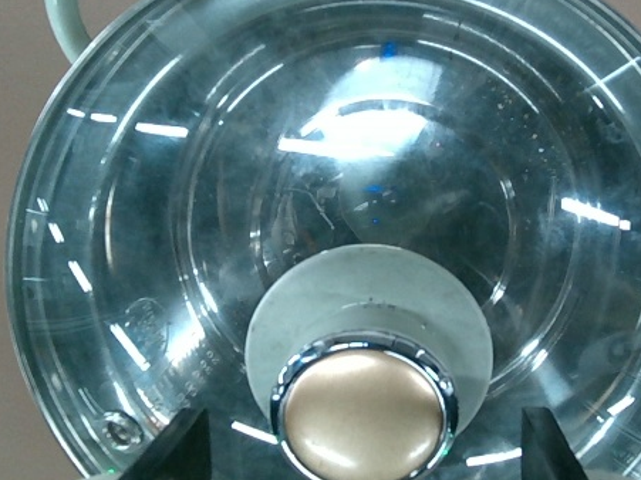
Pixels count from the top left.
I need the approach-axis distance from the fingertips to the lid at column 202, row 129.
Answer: ~0.041 m.
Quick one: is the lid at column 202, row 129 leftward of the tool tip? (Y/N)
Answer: Y.
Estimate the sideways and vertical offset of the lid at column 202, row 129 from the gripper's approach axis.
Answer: Left 0.061 m, then up 0.089 m.
